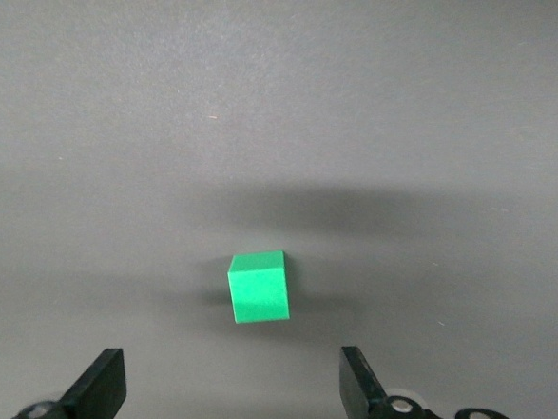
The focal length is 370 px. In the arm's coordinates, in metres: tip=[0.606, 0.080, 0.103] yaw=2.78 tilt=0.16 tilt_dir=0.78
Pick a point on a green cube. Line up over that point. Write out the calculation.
Green cube: pixel (257, 275)
Going straight down, the gripper lands at: (247, 306)
Offset right in the image ≈ 0.006 m
Offset up in the image ≈ 0.020 m
Image right, in the arm's axes = (cos(yaw), sin(yaw)) = (cos(2.78), sin(2.78)) = (-0.935, 0.354)
Image up, in the arm's axes = (-sin(yaw), cos(yaw)) = (-0.354, -0.935)
Move = offset right × image right + offset up × image up = 0.006 × (-0.935, 0.354) + 0.020 × (-0.354, -0.935) = (-0.013, -0.017) m
Target = tip + move = (0.606, 0.080) + (-0.013, -0.017) = (0.593, 0.063) m
Length of the move = √((-0.013)² + (-0.017)²) = 0.021 m
Lined up before the move (within 0.02 m)? 0.021 ≥ 0.02, so no
